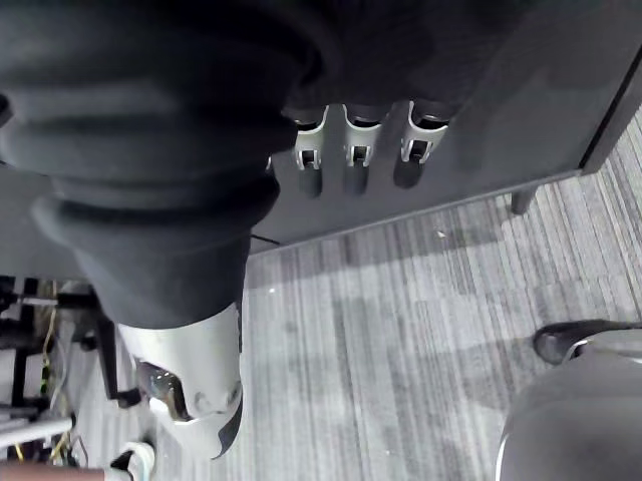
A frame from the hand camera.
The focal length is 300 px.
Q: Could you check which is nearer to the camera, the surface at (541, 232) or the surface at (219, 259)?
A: the surface at (219, 259)
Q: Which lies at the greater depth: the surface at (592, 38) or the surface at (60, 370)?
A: the surface at (60, 370)
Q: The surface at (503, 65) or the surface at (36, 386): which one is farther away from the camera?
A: the surface at (36, 386)
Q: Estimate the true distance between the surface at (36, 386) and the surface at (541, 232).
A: 1773mm
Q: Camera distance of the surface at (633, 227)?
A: 520mm
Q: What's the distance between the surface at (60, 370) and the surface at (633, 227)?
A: 1831mm
